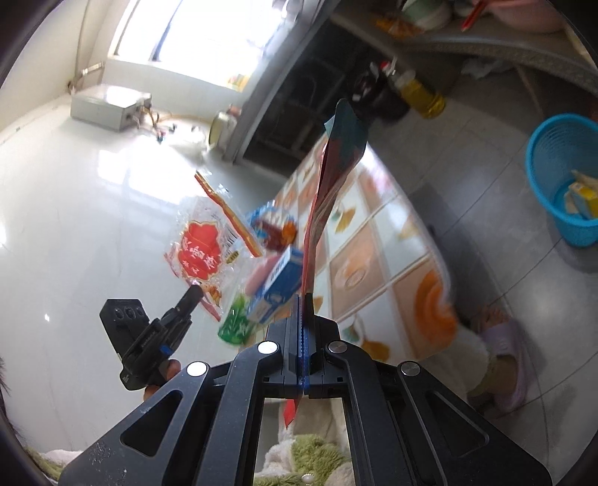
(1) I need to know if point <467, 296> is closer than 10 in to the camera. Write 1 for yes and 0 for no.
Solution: 0
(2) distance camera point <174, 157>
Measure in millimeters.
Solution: 1027 mm or so.
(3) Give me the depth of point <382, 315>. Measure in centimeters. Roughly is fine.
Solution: I'd estimate 20 cm.
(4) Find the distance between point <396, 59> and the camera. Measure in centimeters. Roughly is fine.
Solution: Roughly 66 cm from the viewpoint.
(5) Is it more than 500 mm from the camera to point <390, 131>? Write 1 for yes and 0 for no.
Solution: 1
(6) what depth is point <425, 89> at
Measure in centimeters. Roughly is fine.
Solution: Roughly 73 cm from the viewpoint.
